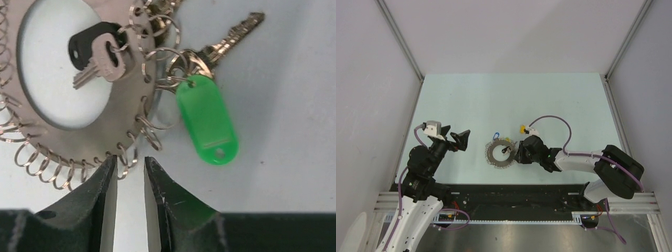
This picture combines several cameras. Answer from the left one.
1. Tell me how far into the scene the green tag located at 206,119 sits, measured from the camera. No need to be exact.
Roughly 15cm
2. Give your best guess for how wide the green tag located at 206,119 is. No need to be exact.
Roughly 2cm
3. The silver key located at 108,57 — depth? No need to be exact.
Roughly 16cm
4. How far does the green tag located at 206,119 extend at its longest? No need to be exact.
Roughly 5cm
